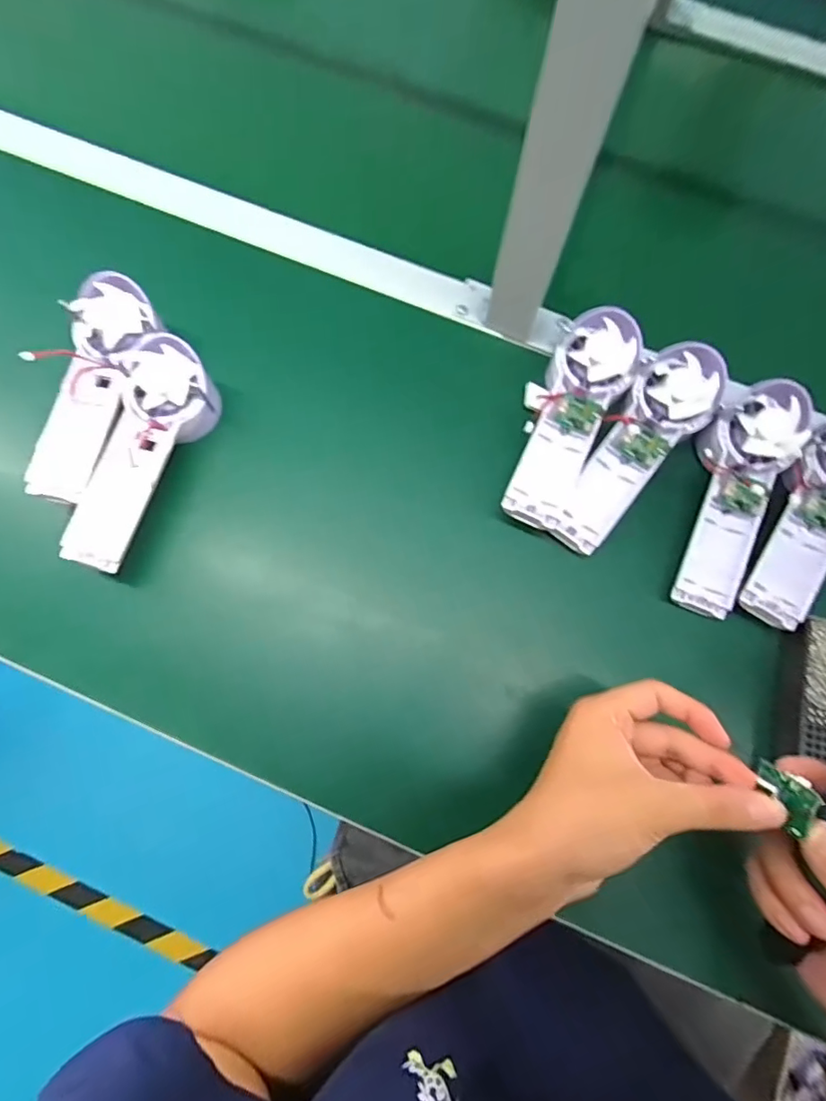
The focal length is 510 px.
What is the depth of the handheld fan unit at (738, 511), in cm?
38.6
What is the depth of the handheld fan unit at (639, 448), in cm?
39.2
